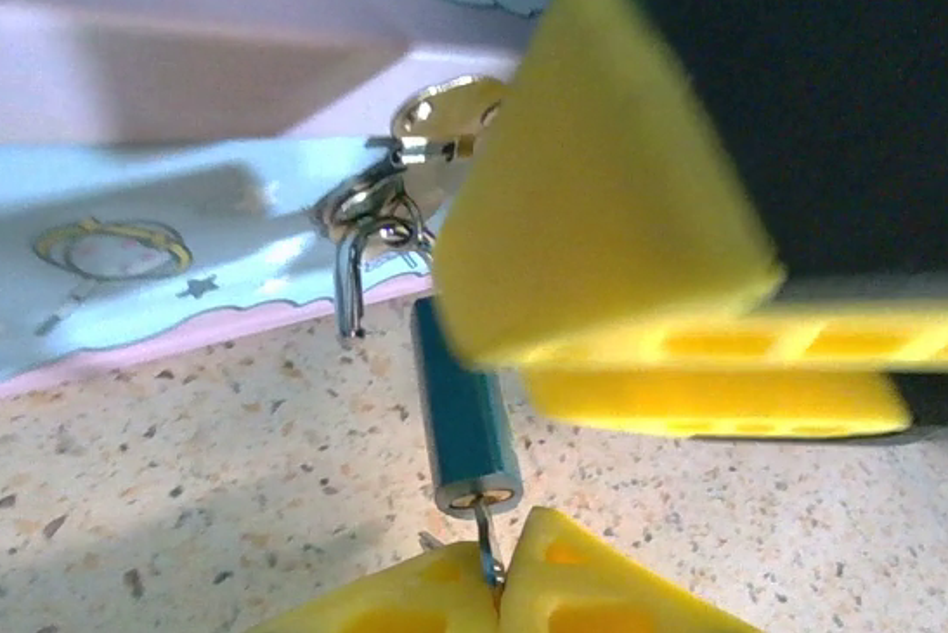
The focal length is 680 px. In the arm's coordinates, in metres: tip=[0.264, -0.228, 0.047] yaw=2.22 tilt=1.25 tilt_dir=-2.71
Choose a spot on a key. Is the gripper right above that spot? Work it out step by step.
Key: pixel (487, 552)
Going straight down, the gripper lands at: (496, 567)
Error right in the image ≈ -0.007 m
Error up in the image ≈ -0.003 m
Image right, in the arm's axes = (cos(yaw), sin(yaw)) = (cos(2.22), sin(2.22)) = (-0.605, 0.797)
Image up, in the arm's axes = (-sin(yaw), cos(yaw)) = (-0.797, -0.605)
Move = error right × image right + error up × image up = -0.007 × (-0.605, 0.797) + (-0.003) × (-0.797, -0.605) = (0.007, -0.004) m
Goal = tip + move = (0.264, -0.228) + (0.007, -0.004) = (0.271, -0.232) m
Length of the move = √(0.007² + (-0.004)²) = 0.008 m
Lined up (within 0.02 m)? 0.008 < 0.02, so yes
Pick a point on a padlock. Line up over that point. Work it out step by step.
Padlock: pixel (467, 427)
Going straight down, the gripper lands at: (496, 567)
Error right in the image ≈ -0.012 m
Error up in the image ≈ 0.012 m
Image right, in the arm's axes = (cos(yaw), sin(yaw)) = (cos(2.22), sin(2.22)) = (-0.605, 0.797)
Image up, in the arm's axes = (-sin(yaw), cos(yaw)) = (-0.797, -0.605)
Move = error right × image right + error up × image up = -0.012 × (-0.605, 0.797) + 0.012 × (-0.797, -0.605) = (-0.002, -0.017) m
Goal = tip + move = (0.264, -0.228) + (-0.002, -0.017) = (0.262, -0.245) m
Length of the move = √((-0.002)² + (-0.017)²) = 0.017 m
Lined up to begin with (within 0.02 m)? 0.017 < 0.02, so yes
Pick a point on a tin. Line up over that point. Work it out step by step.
Tin: pixel (142, 236)
Going straight down, the gripper lands at: (496, 567)
Error right in the image ≈ -0.058 m
Error up in the image ≈ 0.031 m
Image right, in the arm's axes = (cos(yaw), sin(yaw)) = (cos(2.22), sin(2.22)) = (-0.605, 0.797)
Image up, in the arm's axes = (-sin(yaw), cos(yaw)) = (-0.797, -0.605)
Move = error right × image right + error up × image up = -0.058 × (-0.605, 0.797) + 0.031 × (-0.797, -0.605) = (0.010, -0.065) m
Goal = tip + move = (0.264, -0.228) + (0.010, -0.065) = (0.274, -0.293) m
Length of the move = √(0.010² + (-0.065)²) = 0.066 m
Lined up to begin with (within 0.02 m)? 0.066 ≥ 0.02, so no
